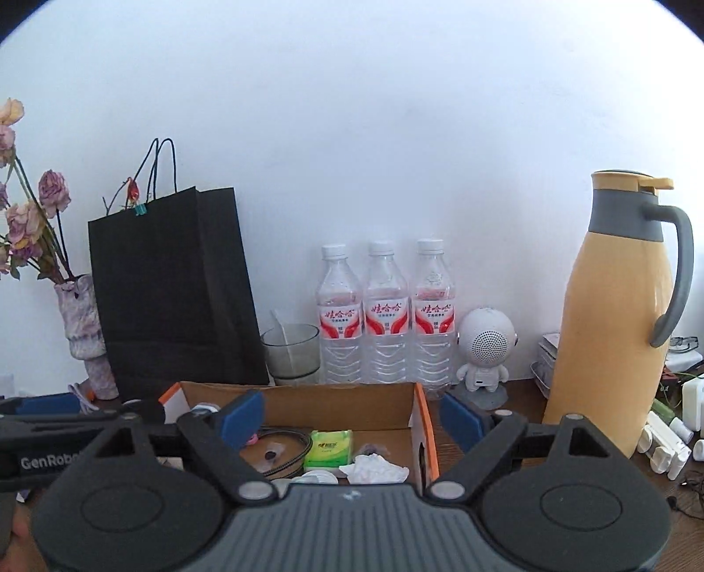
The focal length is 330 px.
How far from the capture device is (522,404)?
1.380 feet

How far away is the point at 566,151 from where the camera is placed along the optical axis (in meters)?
0.37

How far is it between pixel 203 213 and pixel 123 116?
0.36 meters

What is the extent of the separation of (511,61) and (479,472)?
1.767ft

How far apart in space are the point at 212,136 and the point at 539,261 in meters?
0.54

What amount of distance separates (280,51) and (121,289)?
43.8cm

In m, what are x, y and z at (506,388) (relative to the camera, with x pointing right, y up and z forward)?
(0.239, -0.111, 0.465)

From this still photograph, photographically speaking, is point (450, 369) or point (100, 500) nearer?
point (100, 500)

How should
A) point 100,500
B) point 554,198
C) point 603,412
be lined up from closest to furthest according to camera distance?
point 100,500 < point 603,412 < point 554,198

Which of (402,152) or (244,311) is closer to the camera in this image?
(402,152)

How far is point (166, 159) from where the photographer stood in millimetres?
435

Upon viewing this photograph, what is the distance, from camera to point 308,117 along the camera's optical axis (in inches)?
15.85

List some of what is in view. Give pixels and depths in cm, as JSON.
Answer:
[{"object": "green tissue pack", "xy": [329, 449], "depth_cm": 34.7}, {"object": "crumpled white tissue", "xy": [374, 470], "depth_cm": 29.7}]

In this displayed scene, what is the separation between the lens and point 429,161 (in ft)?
1.33

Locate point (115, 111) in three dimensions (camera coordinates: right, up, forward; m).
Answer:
(-0.465, 0.401, 0.414)

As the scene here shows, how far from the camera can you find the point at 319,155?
42.0 cm

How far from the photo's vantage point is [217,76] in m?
0.39

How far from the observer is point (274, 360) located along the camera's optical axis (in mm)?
440
